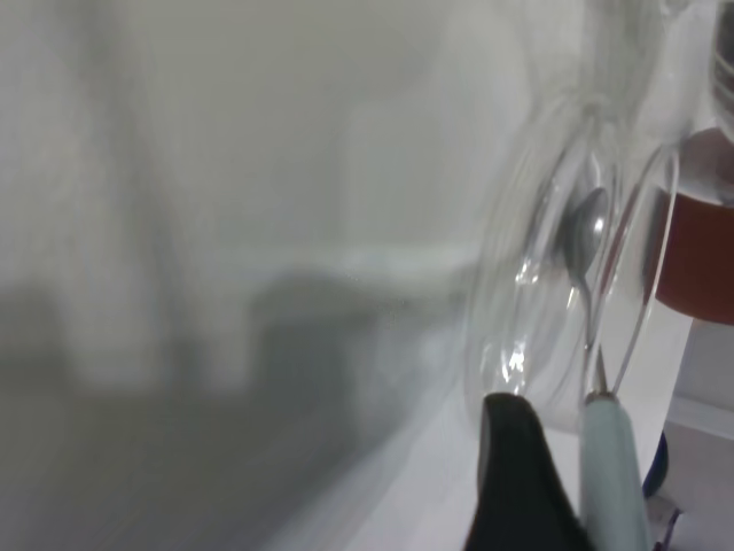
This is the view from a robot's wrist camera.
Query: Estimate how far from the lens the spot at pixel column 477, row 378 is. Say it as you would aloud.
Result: Sixteen centimetres.
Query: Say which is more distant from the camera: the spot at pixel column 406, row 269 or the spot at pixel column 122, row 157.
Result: The spot at pixel column 406, row 269.
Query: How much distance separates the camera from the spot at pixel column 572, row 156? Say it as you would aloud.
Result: Eighteen centimetres.
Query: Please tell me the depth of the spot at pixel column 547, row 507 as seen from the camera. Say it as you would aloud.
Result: Nine centimetres.
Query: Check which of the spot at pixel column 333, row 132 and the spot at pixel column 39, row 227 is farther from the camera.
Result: The spot at pixel column 333, row 132.
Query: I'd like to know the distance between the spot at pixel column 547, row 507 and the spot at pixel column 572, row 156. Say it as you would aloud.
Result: Eleven centimetres.
